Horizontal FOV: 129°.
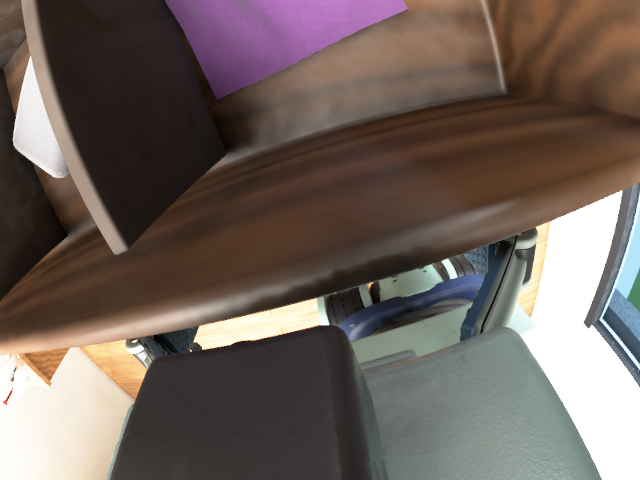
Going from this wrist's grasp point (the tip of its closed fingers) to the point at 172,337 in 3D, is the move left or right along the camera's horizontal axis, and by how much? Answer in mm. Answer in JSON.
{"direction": "left", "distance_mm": 65}

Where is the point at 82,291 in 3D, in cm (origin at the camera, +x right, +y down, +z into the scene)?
(-13.1, 2.8, 11.7)

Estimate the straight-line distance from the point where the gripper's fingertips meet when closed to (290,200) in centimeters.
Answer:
5.2

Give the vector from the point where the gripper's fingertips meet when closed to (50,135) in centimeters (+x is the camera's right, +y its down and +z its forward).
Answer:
(-26.9, -9.9, 1.0)

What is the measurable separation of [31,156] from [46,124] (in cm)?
5.0

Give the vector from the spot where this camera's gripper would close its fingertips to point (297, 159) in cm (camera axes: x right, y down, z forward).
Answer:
(-1.1, -4.8, 1.7)

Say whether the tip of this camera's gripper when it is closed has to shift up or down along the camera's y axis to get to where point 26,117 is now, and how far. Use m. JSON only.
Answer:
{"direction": "up", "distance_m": 0.124}

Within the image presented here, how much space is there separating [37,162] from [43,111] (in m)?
0.060

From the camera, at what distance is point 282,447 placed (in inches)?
0.82

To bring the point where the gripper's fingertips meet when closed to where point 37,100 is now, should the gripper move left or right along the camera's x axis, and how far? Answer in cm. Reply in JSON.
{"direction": "left", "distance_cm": 28.4}

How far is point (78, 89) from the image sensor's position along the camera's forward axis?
7.5 centimetres

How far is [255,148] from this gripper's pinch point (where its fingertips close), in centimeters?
12.1

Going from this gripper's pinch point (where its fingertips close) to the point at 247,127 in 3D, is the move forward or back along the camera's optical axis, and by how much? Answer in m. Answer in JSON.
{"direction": "forward", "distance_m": 0.065}

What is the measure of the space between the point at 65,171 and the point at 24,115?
0.089m

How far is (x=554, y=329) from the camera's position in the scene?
155.2 centimetres

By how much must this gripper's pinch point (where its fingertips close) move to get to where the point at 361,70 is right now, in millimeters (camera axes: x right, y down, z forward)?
(41, -141, 45)

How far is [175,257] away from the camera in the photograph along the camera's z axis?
0.359 ft

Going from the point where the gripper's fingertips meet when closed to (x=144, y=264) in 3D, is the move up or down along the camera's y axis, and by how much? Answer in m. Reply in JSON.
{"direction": "down", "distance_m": 0.019}

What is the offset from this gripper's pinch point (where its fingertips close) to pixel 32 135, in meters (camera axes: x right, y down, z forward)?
(-0.303, -0.105, 0.005)

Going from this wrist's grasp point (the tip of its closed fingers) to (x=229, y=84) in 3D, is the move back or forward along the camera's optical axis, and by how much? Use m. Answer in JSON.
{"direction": "forward", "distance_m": 0.040}
